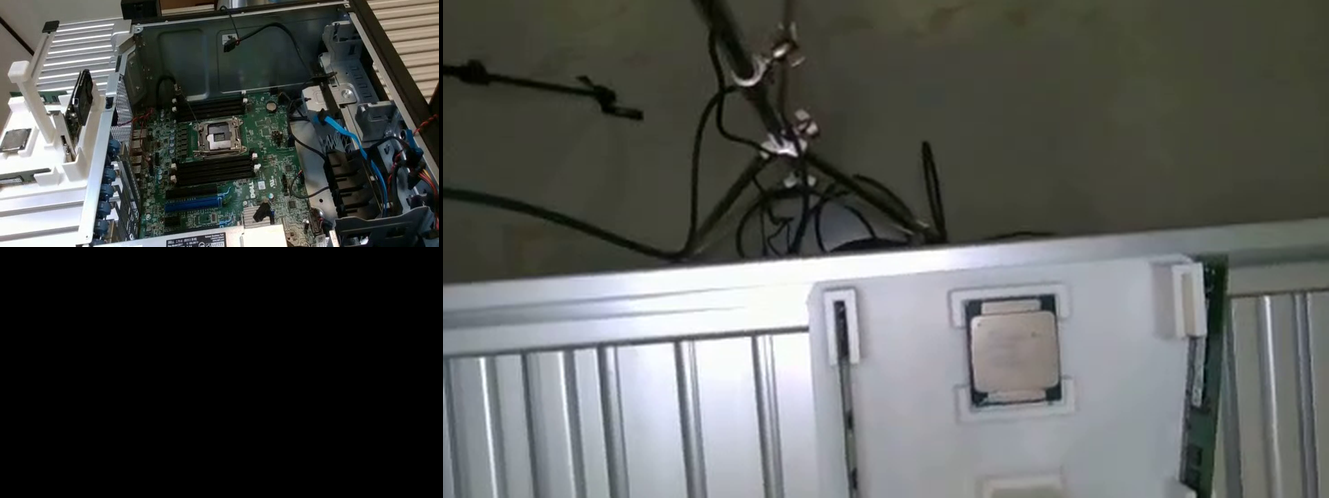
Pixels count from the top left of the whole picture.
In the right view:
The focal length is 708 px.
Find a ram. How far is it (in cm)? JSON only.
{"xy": [1205, 389], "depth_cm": 33.6}
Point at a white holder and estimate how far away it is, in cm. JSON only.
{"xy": [1076, 441], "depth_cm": 35.2}
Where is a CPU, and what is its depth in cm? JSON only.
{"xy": [1013, 346], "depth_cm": 33.9}
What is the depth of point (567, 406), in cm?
35.8
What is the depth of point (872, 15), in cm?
122.5
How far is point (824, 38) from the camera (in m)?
1.224
